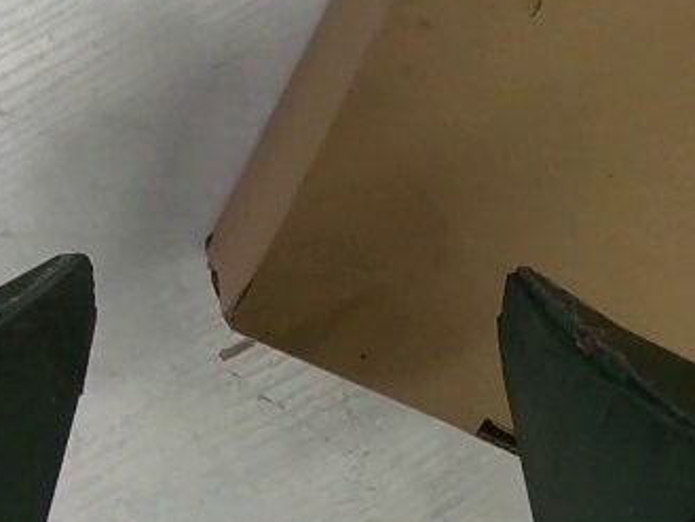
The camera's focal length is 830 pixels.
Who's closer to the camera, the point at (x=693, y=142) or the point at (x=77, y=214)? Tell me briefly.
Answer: Closer: the point at (x=693, y=142)
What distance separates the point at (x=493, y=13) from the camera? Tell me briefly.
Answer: Looks like 165 mm.
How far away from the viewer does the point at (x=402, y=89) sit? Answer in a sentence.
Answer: It's 165 mm away.
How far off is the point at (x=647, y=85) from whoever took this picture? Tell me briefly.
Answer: About 178 mm from the camera.
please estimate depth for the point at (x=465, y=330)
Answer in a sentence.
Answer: It's roughly 181 mm from the lens.
